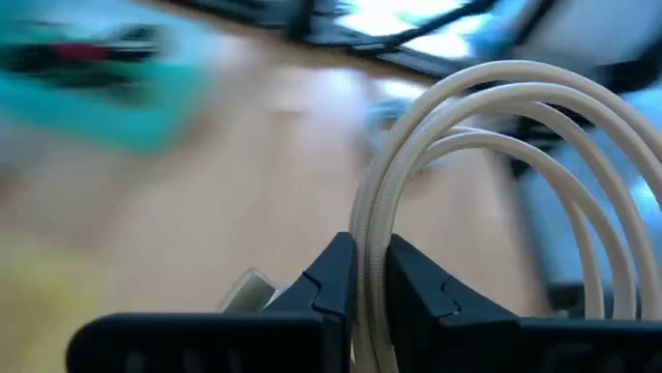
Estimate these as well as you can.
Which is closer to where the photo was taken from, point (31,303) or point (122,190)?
point (31,303)

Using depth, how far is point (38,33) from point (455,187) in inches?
around 22.4 inches

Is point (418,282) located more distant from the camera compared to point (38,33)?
no

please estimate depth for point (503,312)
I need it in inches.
around 2.4 inches

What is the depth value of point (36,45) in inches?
around 15.1 inches

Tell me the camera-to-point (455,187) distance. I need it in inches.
around 19.2 inches

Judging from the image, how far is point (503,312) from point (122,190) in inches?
around 14.9 inches

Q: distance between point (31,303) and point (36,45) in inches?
around 11.9 inches

